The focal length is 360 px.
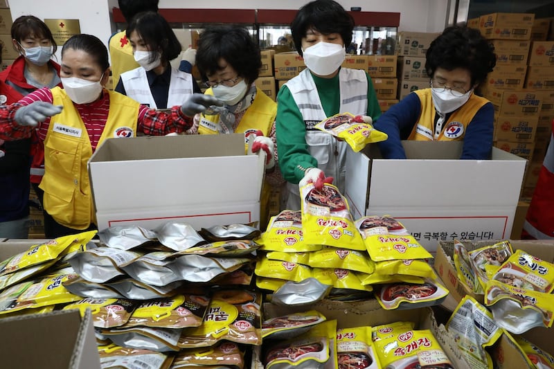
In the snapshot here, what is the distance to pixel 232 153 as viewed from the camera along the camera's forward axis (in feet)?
4.28

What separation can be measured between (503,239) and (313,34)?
102cm

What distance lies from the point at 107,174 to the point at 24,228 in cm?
109

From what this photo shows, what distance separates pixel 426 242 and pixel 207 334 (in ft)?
2.46

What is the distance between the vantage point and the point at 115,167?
991 millimetres

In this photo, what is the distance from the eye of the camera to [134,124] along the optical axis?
1.43 m

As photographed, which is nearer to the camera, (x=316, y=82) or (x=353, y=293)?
(x=353, y=293)

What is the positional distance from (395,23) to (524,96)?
1.79 meters

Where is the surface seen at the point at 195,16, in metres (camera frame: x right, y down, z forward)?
(-0.98, -2.02, 4.38)

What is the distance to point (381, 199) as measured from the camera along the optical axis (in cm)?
111

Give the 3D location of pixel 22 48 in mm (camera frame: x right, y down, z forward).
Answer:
(-1543, -823, 2203)

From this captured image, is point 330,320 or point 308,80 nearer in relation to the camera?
point 330,320

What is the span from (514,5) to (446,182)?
4285 millimetres

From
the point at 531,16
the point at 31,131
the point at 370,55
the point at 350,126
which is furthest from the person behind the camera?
the point at 370,55

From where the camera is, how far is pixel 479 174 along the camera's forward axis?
1095 millimetres

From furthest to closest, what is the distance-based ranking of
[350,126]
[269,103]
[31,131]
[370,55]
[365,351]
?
[370,55]
[269,103]
[31,131]
[350,126]
[365,351]

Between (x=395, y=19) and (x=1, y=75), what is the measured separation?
4287mm

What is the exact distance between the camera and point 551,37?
3.94 meters

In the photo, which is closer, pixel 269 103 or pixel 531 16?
pixel 269 103

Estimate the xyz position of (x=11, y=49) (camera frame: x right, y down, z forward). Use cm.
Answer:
(-269, -137, 368)

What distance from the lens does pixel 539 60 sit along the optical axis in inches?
151

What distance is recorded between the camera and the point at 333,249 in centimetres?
94

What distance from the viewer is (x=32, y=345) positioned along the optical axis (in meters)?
0.56
